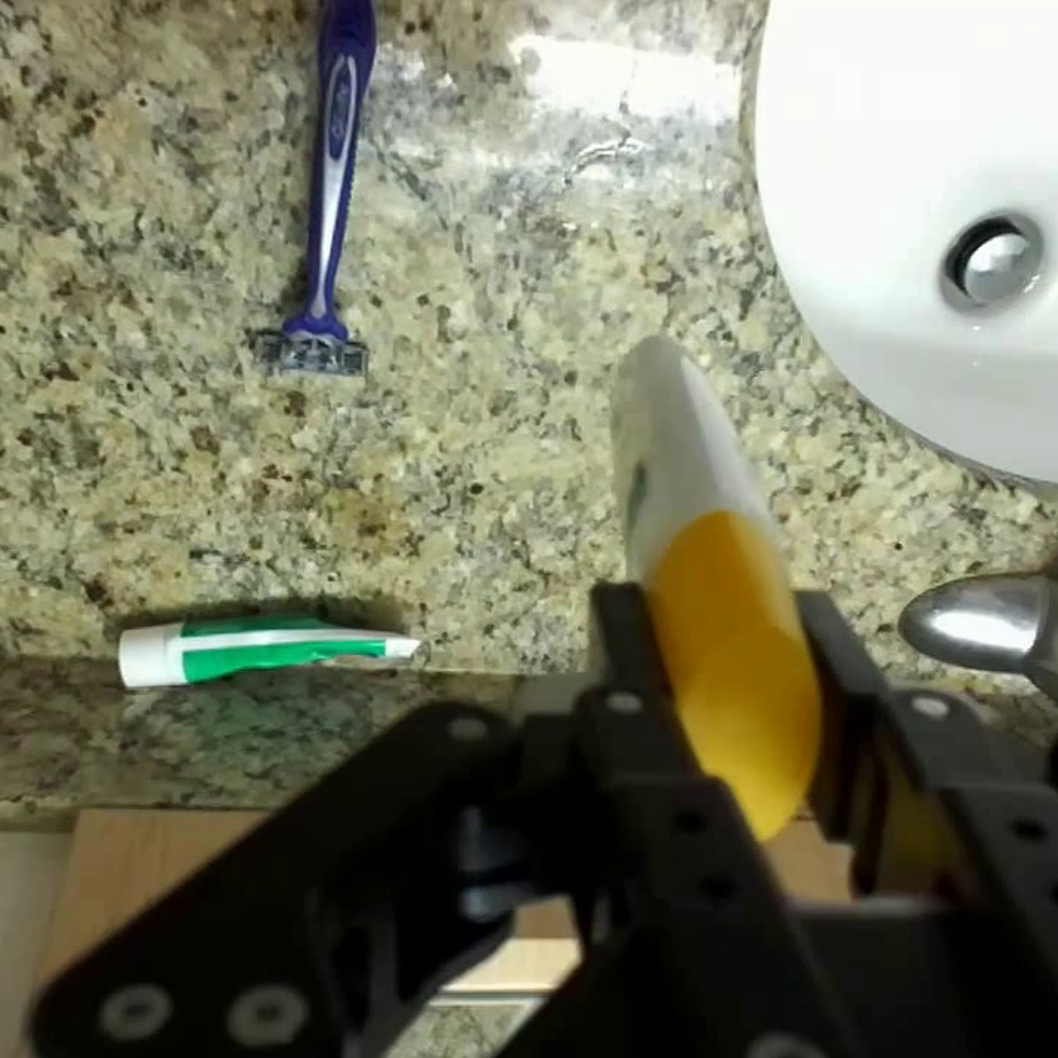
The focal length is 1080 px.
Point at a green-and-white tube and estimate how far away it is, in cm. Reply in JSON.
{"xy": [170, 655], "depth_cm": 42.7}
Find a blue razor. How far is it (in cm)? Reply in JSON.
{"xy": [315, 349], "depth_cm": 37.8}
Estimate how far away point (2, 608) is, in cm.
43.3
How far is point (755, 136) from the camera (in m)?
0.363
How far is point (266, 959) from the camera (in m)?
0.087
